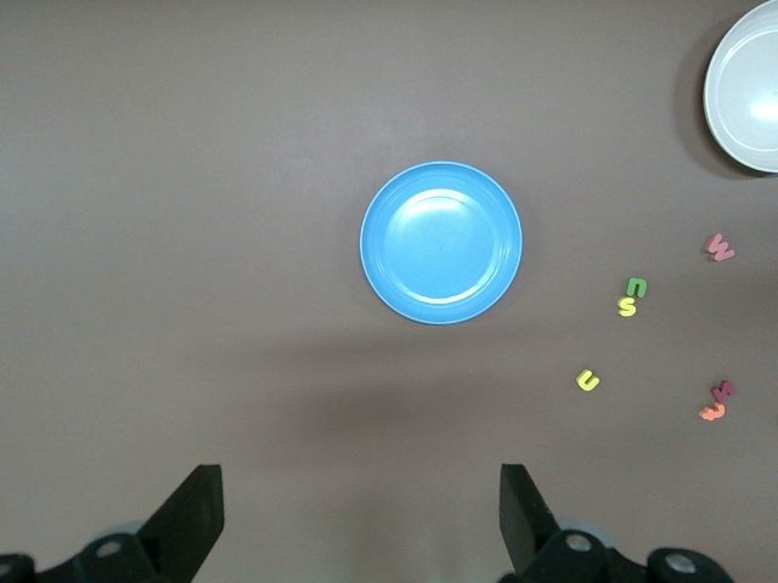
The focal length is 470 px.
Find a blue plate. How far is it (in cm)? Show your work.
Position in the image: (441, 227)
Edges: (383, 300), (499, 184)
Apparent size = sqrt((499 - 383)**2 + (300 - 184)**2) = 164 px
Actual size ~ 19.8 cm
Distance from the camera = focal length * actual size / apparent size = 470 * 19.8 / 164 = 56.7 cm
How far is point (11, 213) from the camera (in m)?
0.587
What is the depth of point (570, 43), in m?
0.562
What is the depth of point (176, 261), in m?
0.598
